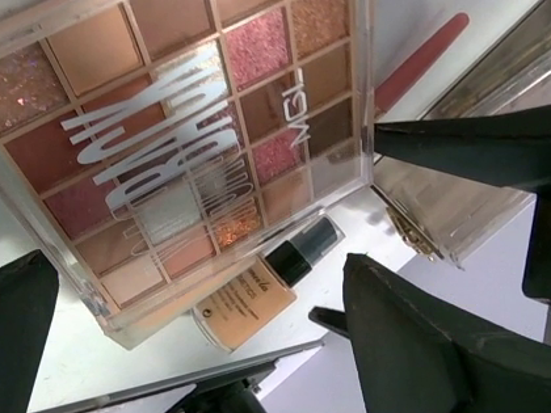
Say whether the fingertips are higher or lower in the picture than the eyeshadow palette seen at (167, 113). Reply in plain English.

The fingertips are lower in the picture.

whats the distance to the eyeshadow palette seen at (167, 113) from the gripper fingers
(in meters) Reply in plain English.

0.044 m, roughly.

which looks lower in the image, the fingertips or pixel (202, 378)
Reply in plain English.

Pixel (202, 378) is lower in the image.

